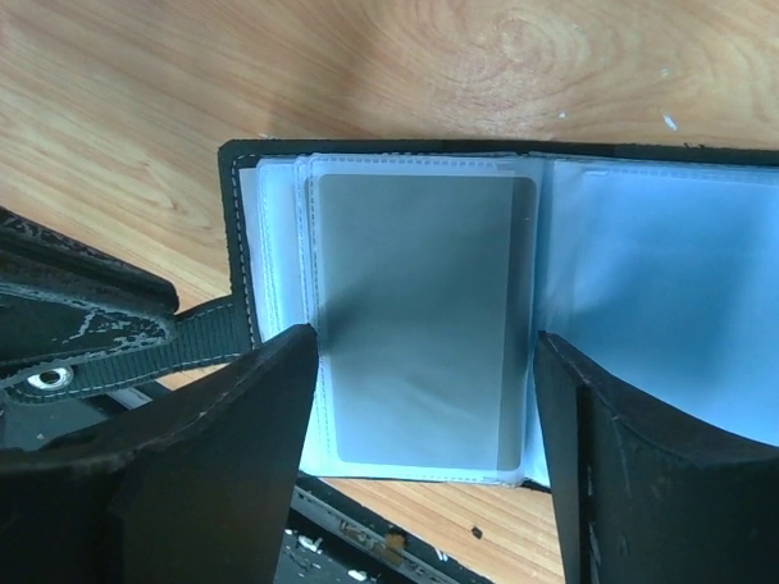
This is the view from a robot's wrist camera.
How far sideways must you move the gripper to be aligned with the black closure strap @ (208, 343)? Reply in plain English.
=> The TCP must translate sideways to align with the black closure strap @ (208, 343), by 0.060 m left.
